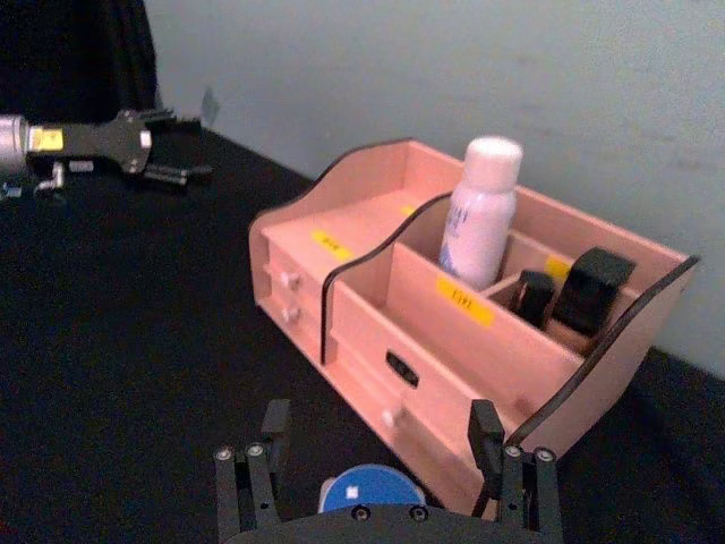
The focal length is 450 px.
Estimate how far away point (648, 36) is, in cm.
34.3
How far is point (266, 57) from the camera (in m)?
0.684
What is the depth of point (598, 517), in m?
0.281
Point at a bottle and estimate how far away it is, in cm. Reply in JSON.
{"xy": [484, 197], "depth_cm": 28.8}
